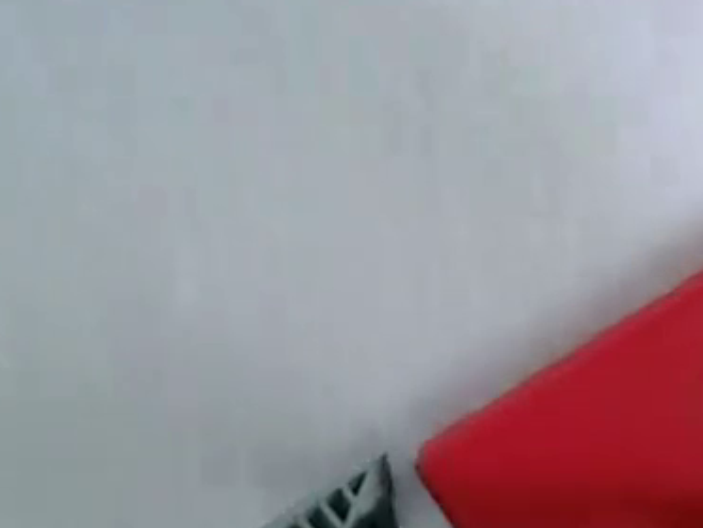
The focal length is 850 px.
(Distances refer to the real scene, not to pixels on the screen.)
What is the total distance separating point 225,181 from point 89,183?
0.059 feet

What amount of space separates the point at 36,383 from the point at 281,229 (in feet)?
0.13

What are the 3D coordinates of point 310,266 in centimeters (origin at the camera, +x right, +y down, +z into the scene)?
(-0.5, 0.0, 11.4)

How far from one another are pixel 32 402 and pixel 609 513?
79 mm

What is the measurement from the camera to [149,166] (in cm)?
11.6

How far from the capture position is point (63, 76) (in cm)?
11.6

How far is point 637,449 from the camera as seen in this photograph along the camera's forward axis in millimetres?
104

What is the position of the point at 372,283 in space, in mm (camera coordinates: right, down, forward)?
(3, 3, 113)

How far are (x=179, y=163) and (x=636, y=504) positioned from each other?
0.07 m

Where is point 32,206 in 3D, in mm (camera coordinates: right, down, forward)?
(-42, -7, 119)

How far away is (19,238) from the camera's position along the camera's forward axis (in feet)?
0.39

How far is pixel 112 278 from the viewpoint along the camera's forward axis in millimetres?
118

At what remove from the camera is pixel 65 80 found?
116 millimetres

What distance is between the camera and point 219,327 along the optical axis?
116 millimetres

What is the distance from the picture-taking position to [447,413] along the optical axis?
11.3 centimetres

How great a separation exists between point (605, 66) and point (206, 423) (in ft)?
0.23

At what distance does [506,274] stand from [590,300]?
0.01 m

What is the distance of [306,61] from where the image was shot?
0.11m
